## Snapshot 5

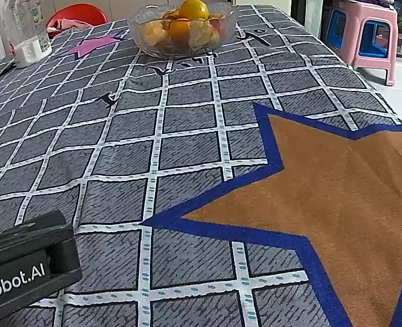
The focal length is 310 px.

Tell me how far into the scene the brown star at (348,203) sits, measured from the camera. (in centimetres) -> about 14.1 cm
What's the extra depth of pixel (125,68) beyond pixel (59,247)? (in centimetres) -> about 23.0 cm
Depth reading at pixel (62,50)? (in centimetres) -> about 47.8 cm
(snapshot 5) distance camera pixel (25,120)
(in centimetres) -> about 27.4 cm
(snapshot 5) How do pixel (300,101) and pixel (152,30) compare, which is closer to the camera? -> pixel (300,101)
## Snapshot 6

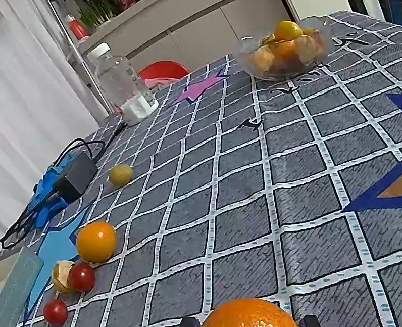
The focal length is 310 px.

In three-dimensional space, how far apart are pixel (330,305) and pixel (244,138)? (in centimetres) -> about 18.3 cm
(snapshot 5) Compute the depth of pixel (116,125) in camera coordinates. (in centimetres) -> about 22.8 cm
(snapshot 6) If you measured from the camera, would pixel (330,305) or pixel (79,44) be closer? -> pixel (330,305)
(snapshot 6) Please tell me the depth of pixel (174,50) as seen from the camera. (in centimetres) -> about 157.3 cm
